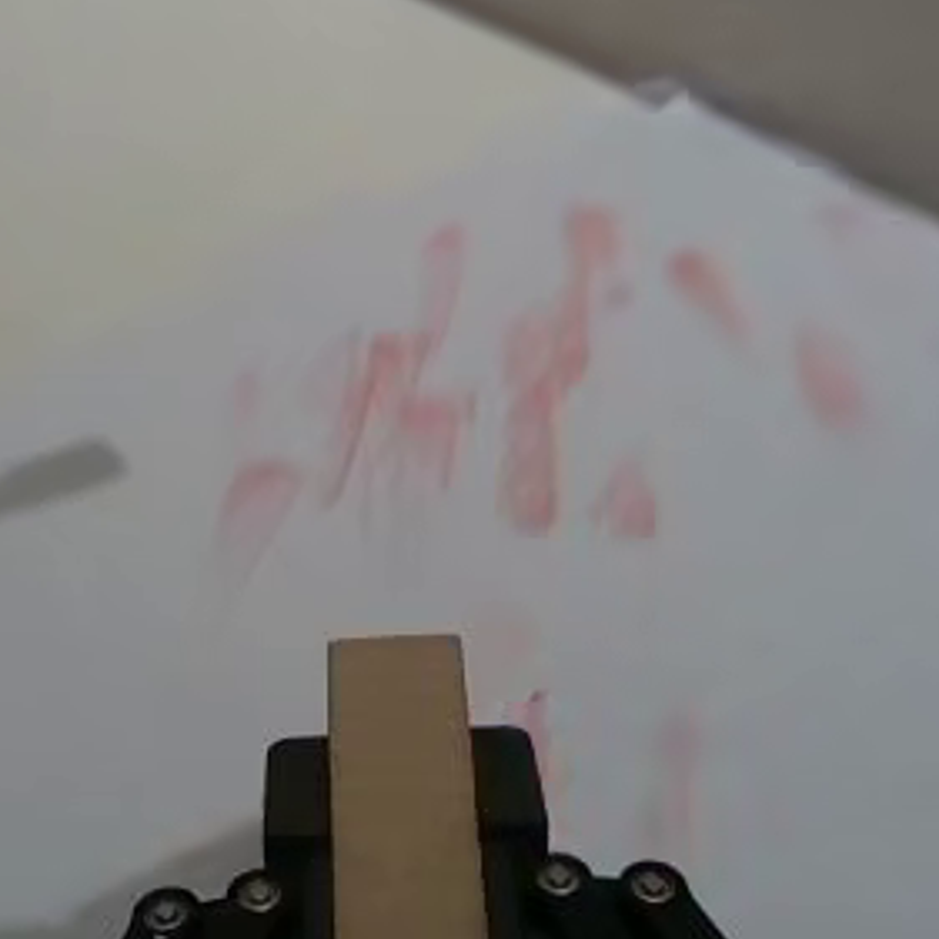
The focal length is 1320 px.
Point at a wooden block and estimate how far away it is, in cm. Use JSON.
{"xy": [409, 900], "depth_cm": 14.5}
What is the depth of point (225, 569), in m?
0.237
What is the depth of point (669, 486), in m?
0.258
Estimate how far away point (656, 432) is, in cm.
26.7
